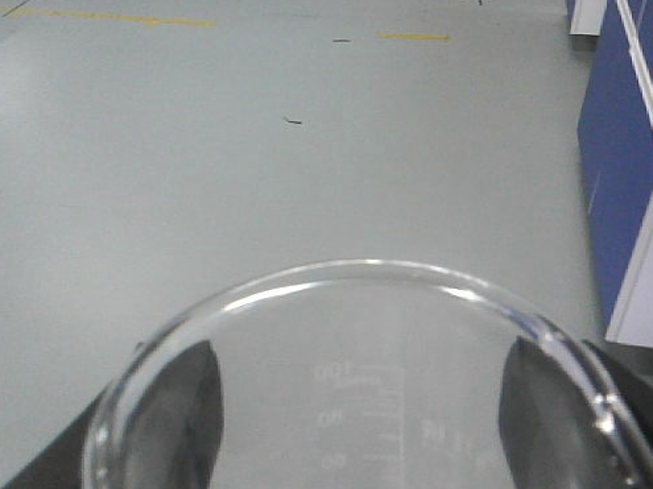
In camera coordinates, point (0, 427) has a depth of 4.3 ft.
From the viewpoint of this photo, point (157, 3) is 9.6 ft away.
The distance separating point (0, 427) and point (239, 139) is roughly 3.5 ft.
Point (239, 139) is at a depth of 6.7 ft.
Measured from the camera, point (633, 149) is 3.8 ft away.
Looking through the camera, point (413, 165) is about 6.2 ft away.
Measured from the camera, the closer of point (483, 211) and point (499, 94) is point (483, 211).
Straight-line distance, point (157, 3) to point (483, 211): 6.4 ft.
